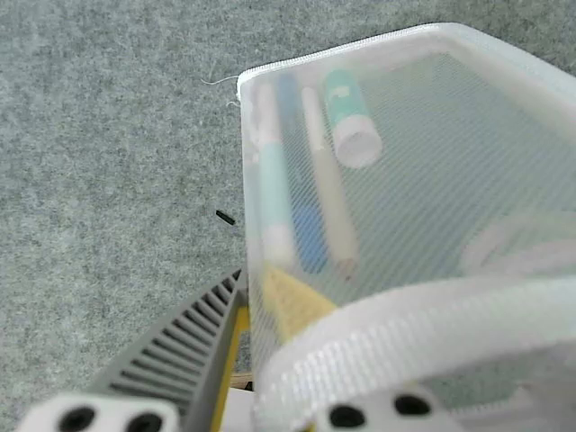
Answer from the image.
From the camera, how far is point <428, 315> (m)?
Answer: 0.081m or so.
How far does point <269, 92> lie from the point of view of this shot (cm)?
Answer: About 22.1cm.
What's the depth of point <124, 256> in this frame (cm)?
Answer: Estimated at 24.7cm.
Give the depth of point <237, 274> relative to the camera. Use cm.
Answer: Around 12.8cm.
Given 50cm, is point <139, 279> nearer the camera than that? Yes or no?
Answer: Yes.
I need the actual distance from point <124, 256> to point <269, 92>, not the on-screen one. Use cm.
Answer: 13.0cm
